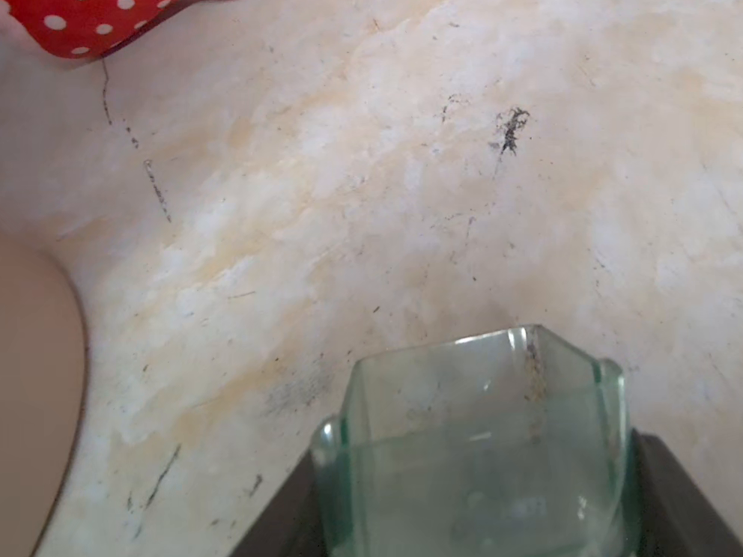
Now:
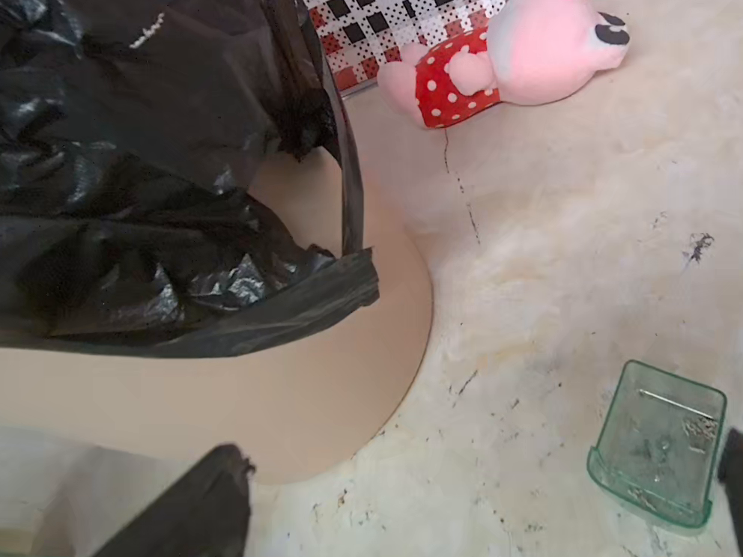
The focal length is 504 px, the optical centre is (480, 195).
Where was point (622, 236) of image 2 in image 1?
[397, 144]
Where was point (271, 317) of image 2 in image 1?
out of view
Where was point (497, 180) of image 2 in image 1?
[195, 114]
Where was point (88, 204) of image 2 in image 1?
out of view
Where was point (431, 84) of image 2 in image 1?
out of view
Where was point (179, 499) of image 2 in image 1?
on the gripper
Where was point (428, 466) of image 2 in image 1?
out of view
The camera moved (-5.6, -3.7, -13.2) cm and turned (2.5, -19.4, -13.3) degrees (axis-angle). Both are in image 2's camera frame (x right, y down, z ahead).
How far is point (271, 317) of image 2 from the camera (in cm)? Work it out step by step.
Match in image 1: out of view, so can't triangulate
Depth ~ 18.4 cm
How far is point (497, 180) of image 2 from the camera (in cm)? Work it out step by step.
Match in image 1: (195, 114)
Lens distortion: small
Corrected for the turn = (195, 114) rotated by (-2.5, 19.4, 13.3) degrees = (410, 107)
Disparity in x = 410 - 497 = -87 px
Pixels from centre = 410 - 480 = -70 px
Depth = (focal length * move right - pixels from centre * move ahead) / disparity = (504 * (-5.6) - (-70) * (-13.2)) / (-87) = (-2822.4 - 924) / (-87) = -3746.4 / (-87) = 43.1 cm
